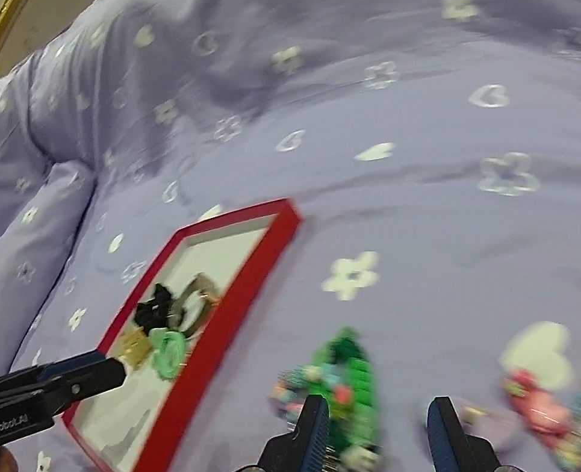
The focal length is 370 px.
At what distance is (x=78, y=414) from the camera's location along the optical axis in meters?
0.343

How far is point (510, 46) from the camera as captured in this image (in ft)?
1.137

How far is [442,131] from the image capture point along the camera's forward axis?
1.100 feet

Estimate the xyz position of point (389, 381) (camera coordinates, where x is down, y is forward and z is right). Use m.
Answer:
(0.081, 0.190, 0.054)

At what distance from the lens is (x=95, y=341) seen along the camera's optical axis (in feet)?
1.447

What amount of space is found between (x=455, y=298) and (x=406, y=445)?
94mm

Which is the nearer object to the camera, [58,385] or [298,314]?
[58,385]

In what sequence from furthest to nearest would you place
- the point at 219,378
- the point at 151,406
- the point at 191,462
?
the point at 151,406 > the point at 219,378 > the point at 191,462

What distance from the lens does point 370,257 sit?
0.271 meters

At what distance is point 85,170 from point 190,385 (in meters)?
0.765

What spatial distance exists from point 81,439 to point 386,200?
0.374m

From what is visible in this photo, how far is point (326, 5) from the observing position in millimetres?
456

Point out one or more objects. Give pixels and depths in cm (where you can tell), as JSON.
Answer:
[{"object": "bedspread", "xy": [425, 78], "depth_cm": 40.2}, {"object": "pillow ridge", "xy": [3, 138]}]

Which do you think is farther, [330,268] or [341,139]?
[341,139]

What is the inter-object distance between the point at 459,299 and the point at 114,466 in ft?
1.029

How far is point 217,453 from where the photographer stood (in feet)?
0.689

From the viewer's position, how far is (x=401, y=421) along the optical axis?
16.9 cm

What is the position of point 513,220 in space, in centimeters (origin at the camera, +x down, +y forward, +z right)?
(-1.6, 22.2, 15.0)
